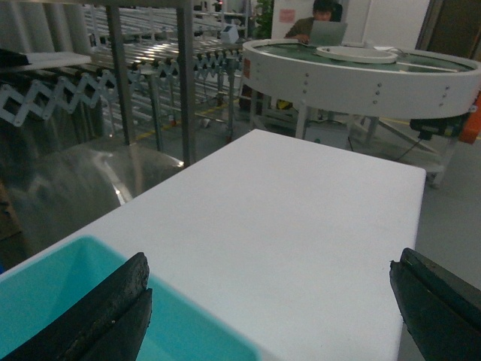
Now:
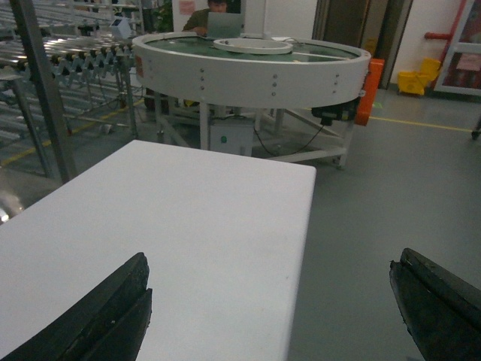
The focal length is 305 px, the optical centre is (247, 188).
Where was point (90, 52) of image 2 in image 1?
[206, 54]
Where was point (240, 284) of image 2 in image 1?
[361, 250]
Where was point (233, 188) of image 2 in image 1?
[346, 177]
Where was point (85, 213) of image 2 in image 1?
[225, 180]
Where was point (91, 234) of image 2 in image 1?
[233, 195]
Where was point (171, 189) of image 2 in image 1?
[292, 171]
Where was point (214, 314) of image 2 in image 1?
[341, 267]
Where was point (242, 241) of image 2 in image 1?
[359, 219]
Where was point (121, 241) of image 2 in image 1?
[257, 203]
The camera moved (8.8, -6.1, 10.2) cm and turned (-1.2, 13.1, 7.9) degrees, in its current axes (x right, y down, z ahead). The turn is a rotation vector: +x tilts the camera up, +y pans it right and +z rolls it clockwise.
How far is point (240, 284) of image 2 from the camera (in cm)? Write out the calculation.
In image 1: (361, 250)
Lens distortion: small
Corrected for the turn = (361, 250) rotated by (1.2, -13.1, -7.9) degrees = (293, 229)
Shift in y = 229 - 284 = -55 px
Pixels from centre = 229 - 188 = 41 px
Depth = (focal length * move down - pixels from centre * move ahead) / shift = (305 * (-6.1) - 41 * 10.2) / (-55) = (-1860.5 - 418.2) / (-55) = -2278.7 / (-55) = 41.4 cm
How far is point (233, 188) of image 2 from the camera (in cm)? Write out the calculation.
In image 1: (346, 177)
Lens distortion: small
Corrected for the turn = (346, 177) rotated by (1.2, -13.1, -7.9) degrees = (271, 163)
Shift in x = 271 - 233 = 38 px
Pixels from centre = 271 - 247 = 24 px
Depth = (focal length * move right - pixels from centre * move ahead) / shift = (305 * 8.8 - 24 * 10.2) / 38 = (2684 - 244.8) / 38 = 2439.2 / 38 = 64.2 cm
